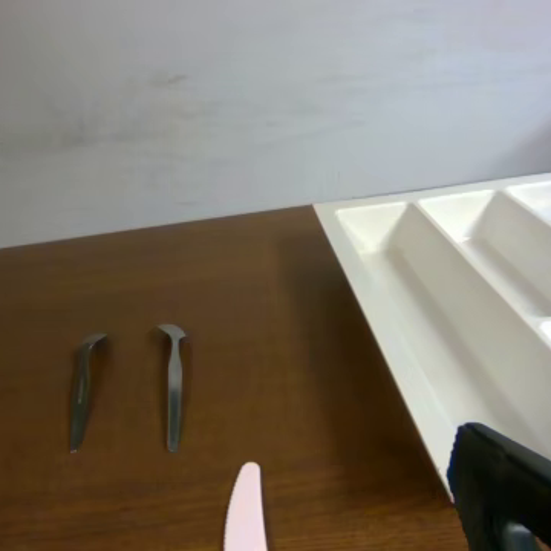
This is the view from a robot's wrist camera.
Could you estimate how far the white plastic knife at pixel 245,519 is from the fingertips of the gripper? A rough figure will do.
20 cm
Estimate the straight-line distance from the gripper tips to the white container at pixel 539,320. A rough figure will do.
29 cm
